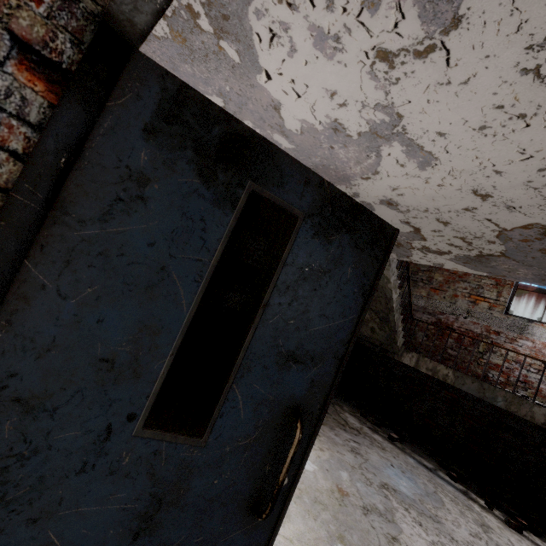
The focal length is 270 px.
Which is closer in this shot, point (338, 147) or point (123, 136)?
point (123, 136)

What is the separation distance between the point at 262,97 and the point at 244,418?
96.9 inches

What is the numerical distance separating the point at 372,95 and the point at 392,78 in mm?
190

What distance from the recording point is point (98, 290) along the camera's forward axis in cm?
82

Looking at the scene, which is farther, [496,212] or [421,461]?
[421,461]

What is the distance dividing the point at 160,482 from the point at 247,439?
0.32 m

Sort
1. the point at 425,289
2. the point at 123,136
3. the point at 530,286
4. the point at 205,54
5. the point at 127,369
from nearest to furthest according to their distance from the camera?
the point at 123,136 → the point at 127,369 → the point at 205,54 → the point at 425,289 → the point at 530,286

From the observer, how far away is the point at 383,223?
121cm

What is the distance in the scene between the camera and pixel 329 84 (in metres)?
1.94

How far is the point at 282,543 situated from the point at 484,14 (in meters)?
3.42

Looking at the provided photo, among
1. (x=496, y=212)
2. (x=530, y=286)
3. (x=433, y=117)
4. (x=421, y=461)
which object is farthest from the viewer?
(x=530, y=286)

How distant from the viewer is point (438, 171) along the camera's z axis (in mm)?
2330

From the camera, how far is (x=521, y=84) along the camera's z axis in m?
1.43

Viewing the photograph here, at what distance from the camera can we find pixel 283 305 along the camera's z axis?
41.6 inches

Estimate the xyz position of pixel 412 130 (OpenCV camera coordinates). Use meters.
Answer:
(1.03, -1.06, 2.02)

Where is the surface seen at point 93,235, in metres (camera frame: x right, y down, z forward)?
(-0.53, -0.11, 0.80)

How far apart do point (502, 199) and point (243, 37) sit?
94.7 inches

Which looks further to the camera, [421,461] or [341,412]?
[341,412]

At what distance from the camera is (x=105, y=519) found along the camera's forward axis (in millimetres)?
880

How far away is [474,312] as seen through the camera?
286 inches

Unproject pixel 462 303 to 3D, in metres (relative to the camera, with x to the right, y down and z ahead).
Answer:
(5.23, 0.83, 7.52)

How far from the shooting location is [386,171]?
263 centimetres

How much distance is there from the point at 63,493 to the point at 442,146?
2780 millimetres
